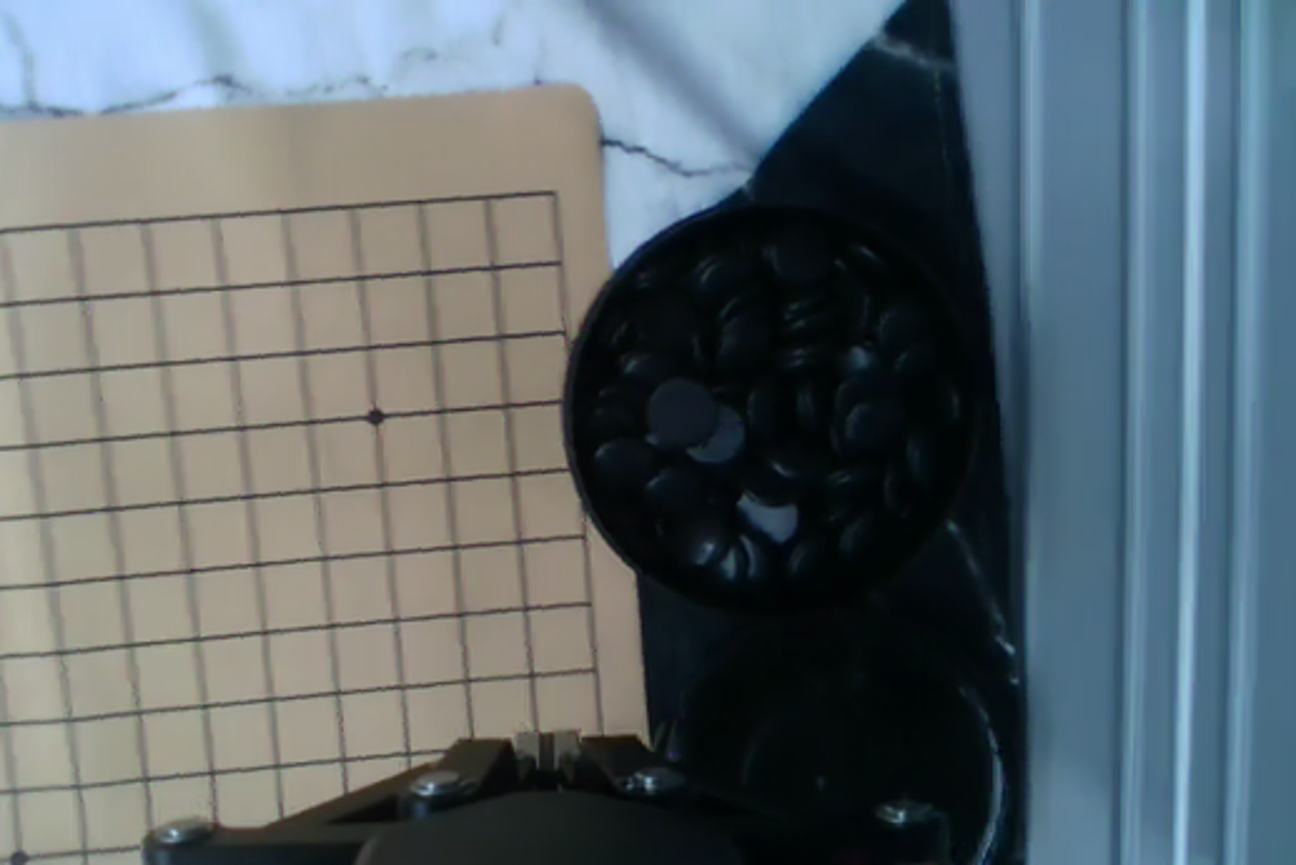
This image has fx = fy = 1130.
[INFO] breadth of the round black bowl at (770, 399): 127 millimetres
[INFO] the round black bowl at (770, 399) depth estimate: 352 millimetres
